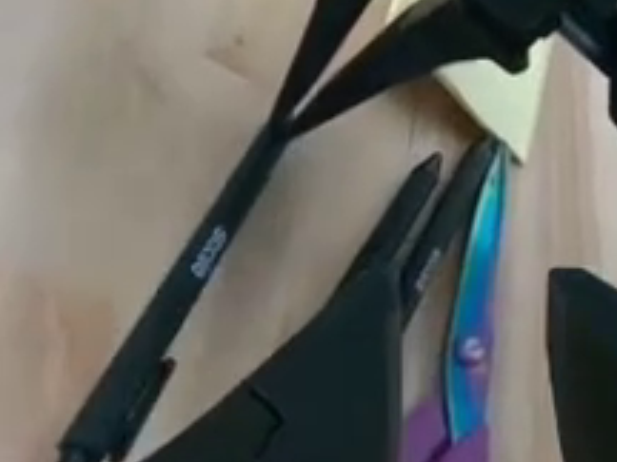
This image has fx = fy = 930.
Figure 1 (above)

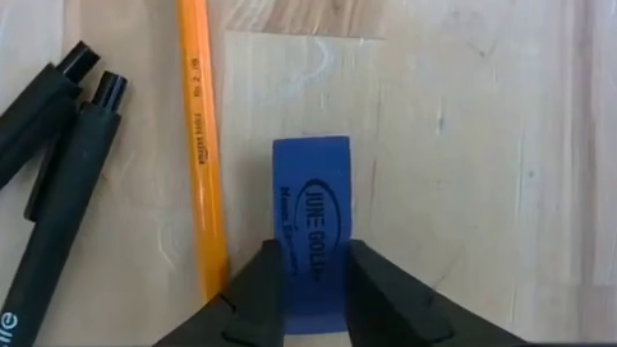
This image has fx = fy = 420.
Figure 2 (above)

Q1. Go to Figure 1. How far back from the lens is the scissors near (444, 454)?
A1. 26.5 cm

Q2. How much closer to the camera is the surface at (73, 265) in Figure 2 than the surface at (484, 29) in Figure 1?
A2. 13.4 cm

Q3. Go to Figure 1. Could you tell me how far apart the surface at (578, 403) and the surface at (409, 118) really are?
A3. 24.3 cm

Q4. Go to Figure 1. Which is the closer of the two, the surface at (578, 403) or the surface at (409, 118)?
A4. the surface at (578, 403)

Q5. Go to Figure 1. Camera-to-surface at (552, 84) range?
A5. 37.6 cm

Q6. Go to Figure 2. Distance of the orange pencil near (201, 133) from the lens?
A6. 10.1 cm

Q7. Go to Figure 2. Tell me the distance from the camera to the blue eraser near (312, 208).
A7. 9.9 cm

